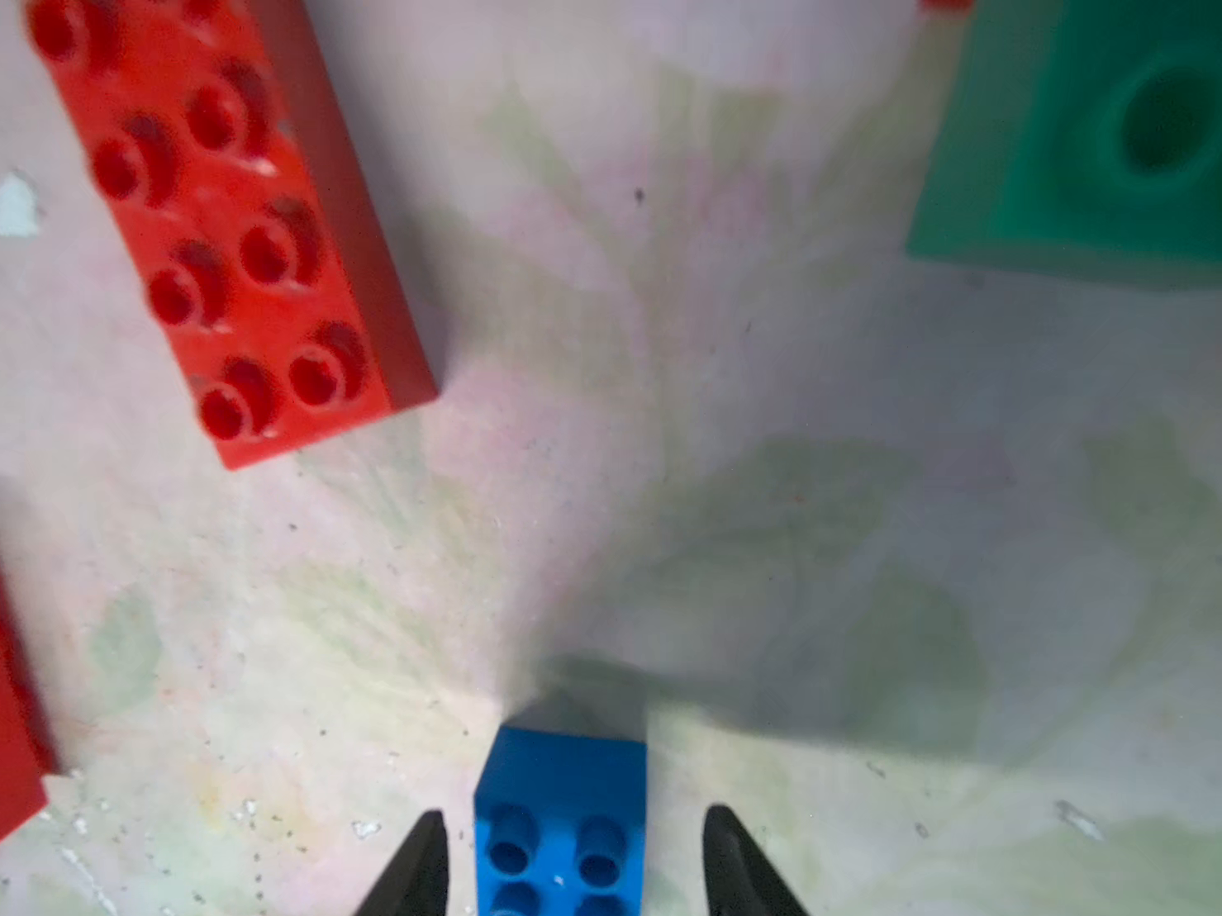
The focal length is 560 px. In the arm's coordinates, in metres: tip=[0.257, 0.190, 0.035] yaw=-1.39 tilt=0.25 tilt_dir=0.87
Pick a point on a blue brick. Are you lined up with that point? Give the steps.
Blue brick: pixel (559, 858)
Going straight down, the gripper lands at: (568, 818)
Offset right in the picture ~ -0.001 m
Offset up in the picture ~ -0.008 m
Picture right, in the arm's axes = (cos(yaw), sin(yaw)) = (cos(-1.39), sin(-1.39)) = (0.180, -0.984)
Picture up, in the arm's axes = (-sin(yaw), cos(yaw)) = (0.984, 0.180)
Move = offset right * picture right + offset up * picture up = -0.001 * (0.180, -0.984) + (-0.008) * (0.984, 0.180) = (-0.008, 0.000) m
Target = tip + move = (0.257, 0.190) + (-0.008, 0.000) = (0.249, 0.190) m
Length of the move = sqrt((-0.008)**2 + 0.000**2) = 0.008 m
Lined up (within 0.02 m)? 0.008 < 0.02, so yes
